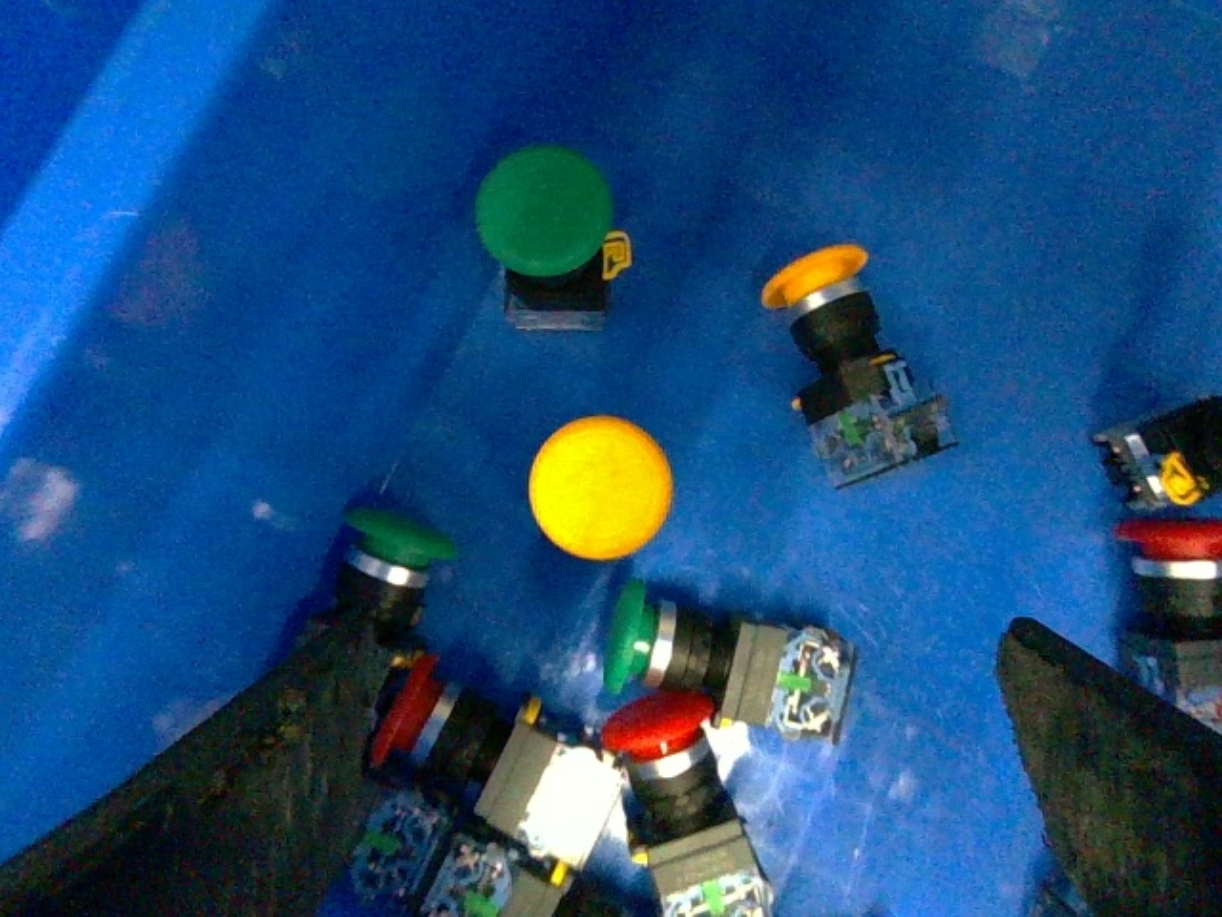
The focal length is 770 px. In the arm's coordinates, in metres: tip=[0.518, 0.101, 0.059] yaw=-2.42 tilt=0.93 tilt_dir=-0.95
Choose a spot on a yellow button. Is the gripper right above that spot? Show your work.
Yellow button: pixel (600, 486)
Where the gripper would land: (561, 726)
Offset right in the picture ~ 0.001 m
Offset up in the picture ~ 0.054 m
Picture right, in the arm's axes = (cos(yaw), sin(yaw)) = (cos(-2.42), sin(-2.42)) = (-0.751, -0.661)
Picture up, in the arm's axes = (-sin(yaw), cos(yaw)) = (0.661, -0.751)
Move = offset right * picture right + offset up * picture up = 0.001 * (-0.751, -0.661) + 0.054 * (0.661, -0.751) = (0.035, -0.041) m
Goal = tip + move = (0.518, 0.101) + (0.035, -0.041) = (0.553, 0.060) m
Distance to move = sqrt(0.035**2 + (-0.041)**2) = 0.054 m
Lined up (within 0.02 m)? 0.054 >= 0.02, so no
